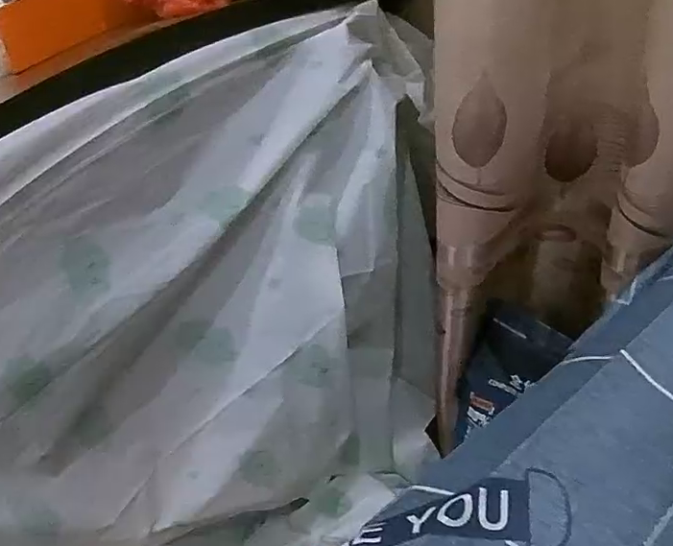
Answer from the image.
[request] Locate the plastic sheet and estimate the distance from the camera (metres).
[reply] <66, 352>, 0.521 m
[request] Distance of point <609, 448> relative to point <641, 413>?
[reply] Approximately 0.032 m
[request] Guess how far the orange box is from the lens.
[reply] Approximately 0.664 m
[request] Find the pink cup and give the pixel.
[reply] Not in frame
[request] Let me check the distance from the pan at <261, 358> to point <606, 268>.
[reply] Not in this picture
